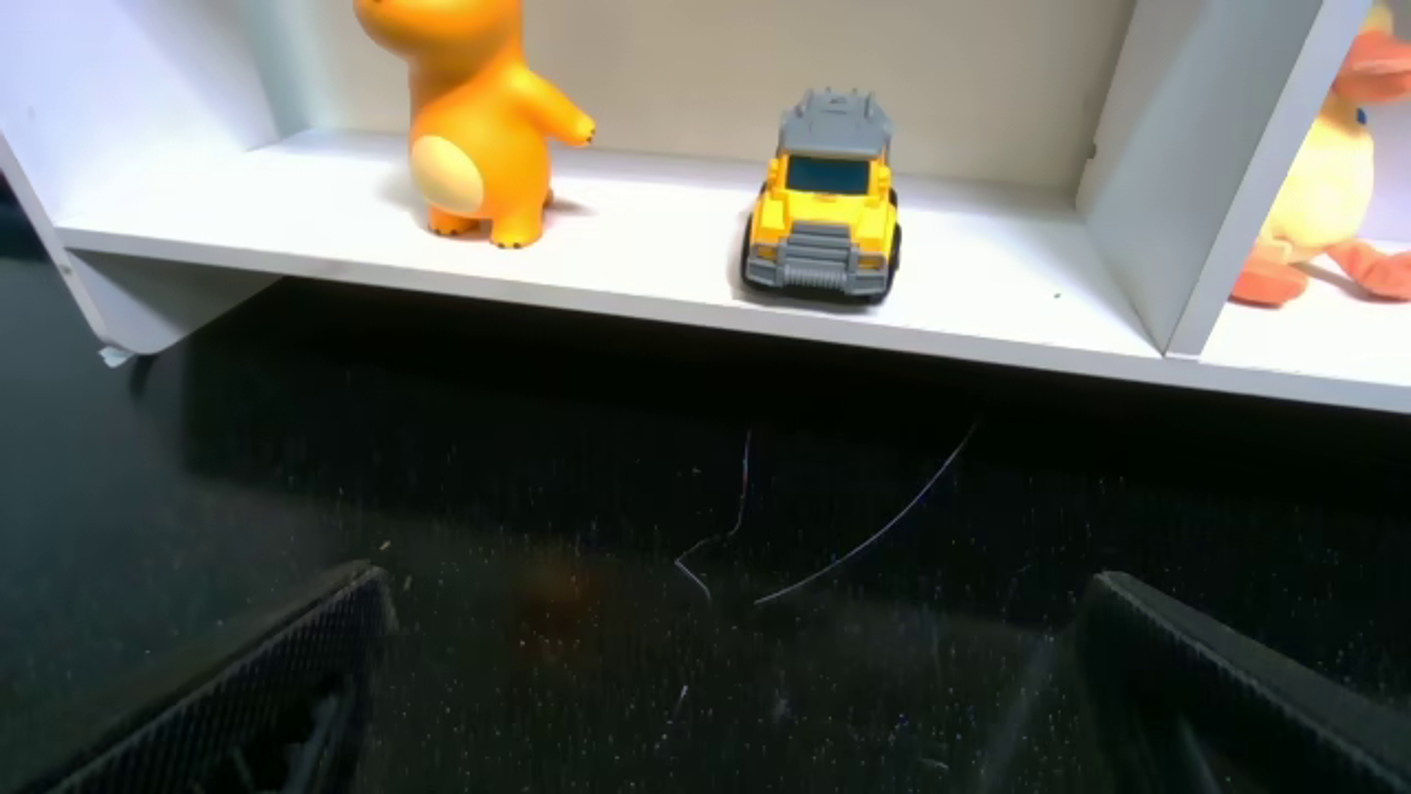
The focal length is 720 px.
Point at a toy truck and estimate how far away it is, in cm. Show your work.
Location: (825, 230)
Edges: (766, 184), (895, 202)
Span in pixels = √((895 − 766)² + (202 − 184)²) = 130 px
True span ≈ 4.9 cm
Distance from the camera = focal length × true span / span in pixels = 720 × 4.9 / 130 = 27.1 cm
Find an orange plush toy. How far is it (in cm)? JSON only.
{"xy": [488, 109], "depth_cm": 30.8}
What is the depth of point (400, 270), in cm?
32.7
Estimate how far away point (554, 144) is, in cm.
48.0
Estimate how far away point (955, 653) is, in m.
0.268
